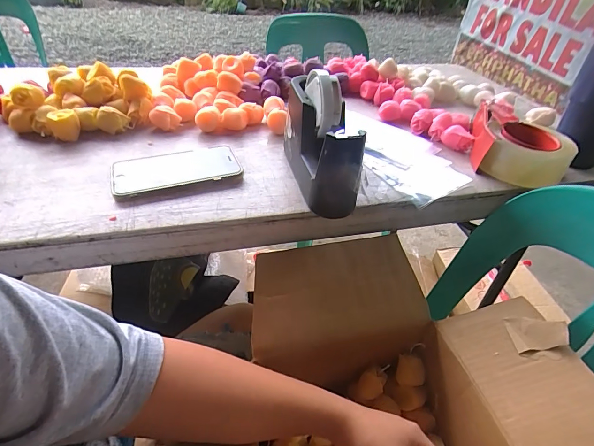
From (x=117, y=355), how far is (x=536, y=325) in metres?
0.446

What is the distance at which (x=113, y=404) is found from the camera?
0.271m

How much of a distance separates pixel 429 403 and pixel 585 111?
19.33 inches

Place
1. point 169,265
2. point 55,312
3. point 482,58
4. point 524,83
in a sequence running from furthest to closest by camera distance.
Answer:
point 482,58 > point 524,83 > point 169,265 > point 55,312

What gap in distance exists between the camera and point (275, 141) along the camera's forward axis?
22.14 inches

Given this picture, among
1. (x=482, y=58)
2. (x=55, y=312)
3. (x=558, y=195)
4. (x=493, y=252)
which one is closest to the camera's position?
(x=55, y=312)

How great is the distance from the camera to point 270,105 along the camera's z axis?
23.65 inches

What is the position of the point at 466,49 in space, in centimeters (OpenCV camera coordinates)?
(116.8, -119.4, 245.2)

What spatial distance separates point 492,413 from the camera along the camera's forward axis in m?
0.371

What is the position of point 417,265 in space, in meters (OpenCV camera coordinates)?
(0.400, 0.139, 1.178)

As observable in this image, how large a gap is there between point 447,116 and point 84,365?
0.600m

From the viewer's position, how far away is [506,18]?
2179 mm

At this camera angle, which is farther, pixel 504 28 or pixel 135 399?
pixel 504 28

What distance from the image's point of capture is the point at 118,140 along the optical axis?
526mm

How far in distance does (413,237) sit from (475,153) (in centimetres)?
96.4

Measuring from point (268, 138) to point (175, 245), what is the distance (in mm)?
244

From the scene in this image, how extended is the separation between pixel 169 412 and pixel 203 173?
27.1cm

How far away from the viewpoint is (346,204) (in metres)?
0.414

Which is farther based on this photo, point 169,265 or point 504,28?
point 504,28

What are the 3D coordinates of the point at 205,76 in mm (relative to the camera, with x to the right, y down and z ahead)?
(-161, -258, 627)

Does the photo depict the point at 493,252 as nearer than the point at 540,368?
No

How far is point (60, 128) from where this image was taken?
19.95 inches

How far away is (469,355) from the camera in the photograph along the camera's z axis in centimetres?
41.4
